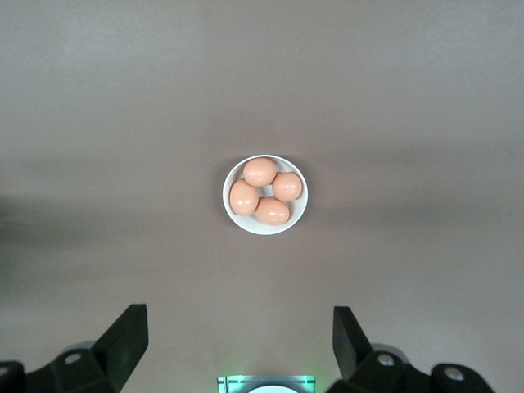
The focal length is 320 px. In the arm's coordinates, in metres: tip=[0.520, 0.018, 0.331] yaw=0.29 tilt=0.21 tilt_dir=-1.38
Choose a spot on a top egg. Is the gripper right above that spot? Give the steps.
Top egg: at (259, 169)
Where the gripper would land: (258, 176)
Gap right in the image ≈ 0.002 m
Gap up in the image ≈ 0.009 m
Image right, in the arm's axes = (cos(yaw), sin(yaw)) = (cos(0.29), sin(0.29)) = (0.958, 0.286)
Image up, in the arm's axes = (-sin(yaw), cos(yaw)) = (-0.286, 0.958)
Move = gap right × image right + gap up × image up = 0.002 × (0.958, 0.286) + 0.009 × (-0.286, 0.958) = (-0.001, 0.009) m
Goal = tip + move = (0.520, 0.018) + (-0.001, 0.009) = (0.519, 0.027) m
Length of the move = √((-0.001)² + 0.009²) = 0.009 m
Lined up (within 0.02 m)? 0.009 < 0.02, so yes
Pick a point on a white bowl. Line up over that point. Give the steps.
White bowl: at (248, 223)
Where the gripper would land: (258, 176)
Gap right in the image ≈ -0.015 m
Gap up in the image ≈ -0.075 m
Image right, in the arm's axes = (cos(yaw), sin(yaw)) = (cos(0.29), sin(0.29)) = (0.958, 0.286)
Image up, in the arm's axes = (-sin(yaw), cos(yaw)) = (-0.286, 0.958)
Move = gap right × image right + gap up × image up = -0.015 × (0.958, 0.286) + (-0.075) × (-0.286, 0.958) = (0.007, -0.076) m
Goal = tip + move = (0.520, 0.018) + (0.007, -0.076) = (0.527, -0.058) m
Length of the move = √(0.007² + (-0.076)²) = 0.076 m
Lined up before moving (within 0.02 m)? 0.076 ≥ 0.02, so no
